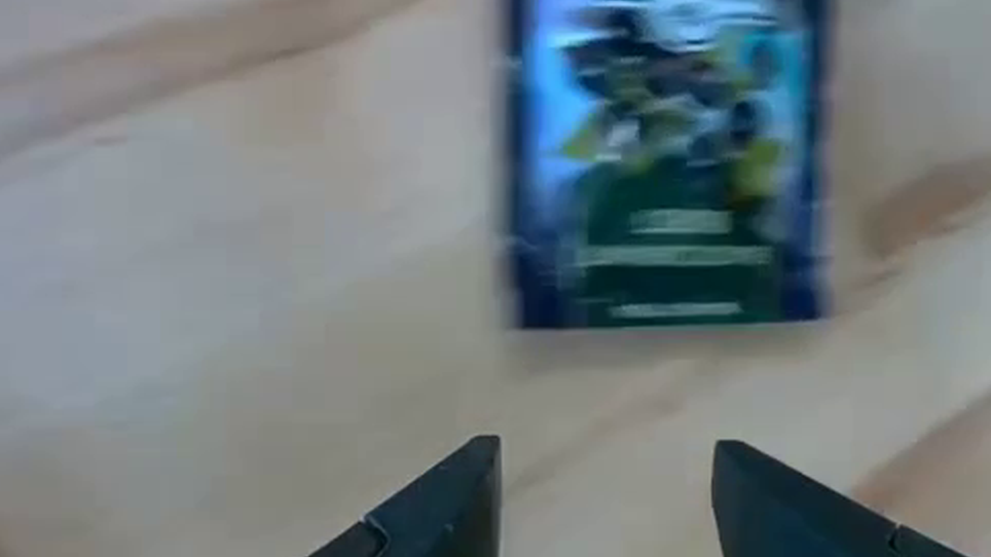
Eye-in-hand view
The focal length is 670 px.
- If the end effector travels 6 cm straight along where it's pointed, does it stop short of the blue sachet @ (667, 157)? Answer in JSON.
- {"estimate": false}
- Estimate the left/right move needed to align the gripper with the blue sachet @ (667, 157). Report lengths in cm. Answer in JSON. Count left as positive.
- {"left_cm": -0.9}
- Should the arm shift up or down, in the image from its camera, to be aimed at the blue sachet @ (667, 157)? Answer in JSON.
- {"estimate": "up"}
